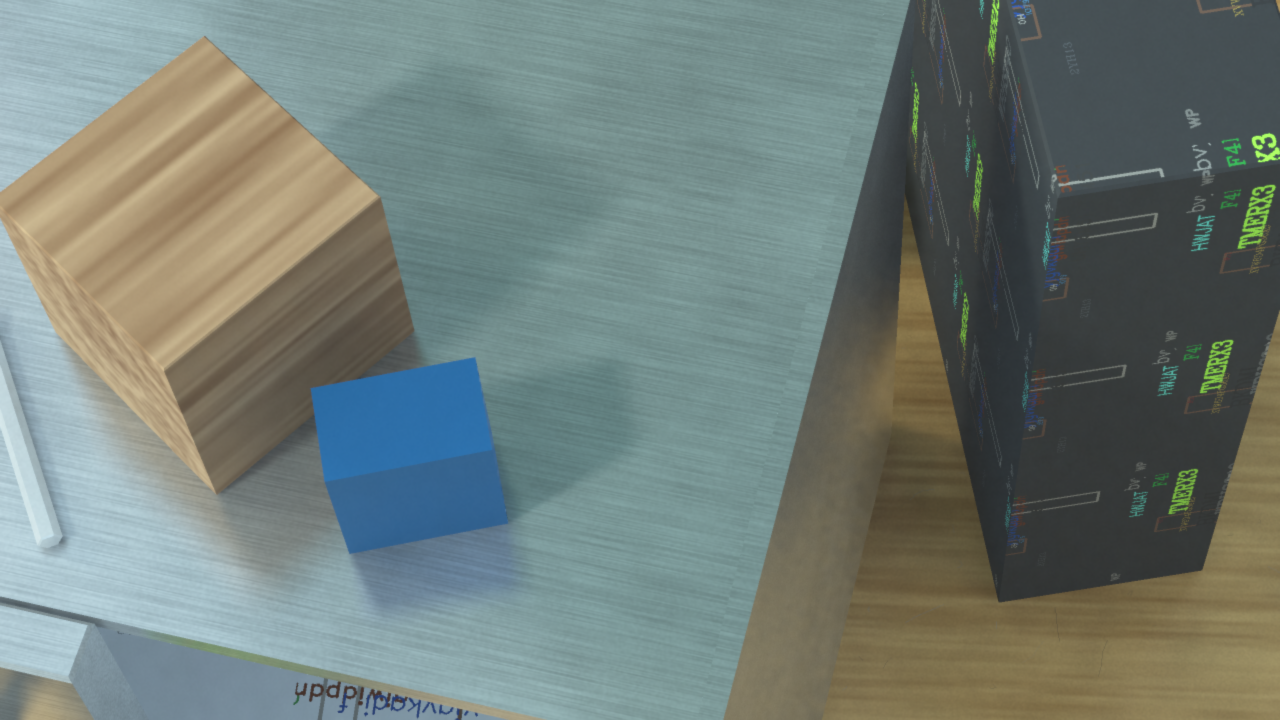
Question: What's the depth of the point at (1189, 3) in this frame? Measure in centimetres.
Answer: Roughly 66.5 cm from the viewpoint.

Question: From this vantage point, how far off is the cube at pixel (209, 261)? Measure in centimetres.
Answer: Close to 57.0 cm.

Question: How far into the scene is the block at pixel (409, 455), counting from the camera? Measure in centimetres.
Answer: I'd estimate 57.2 cm.

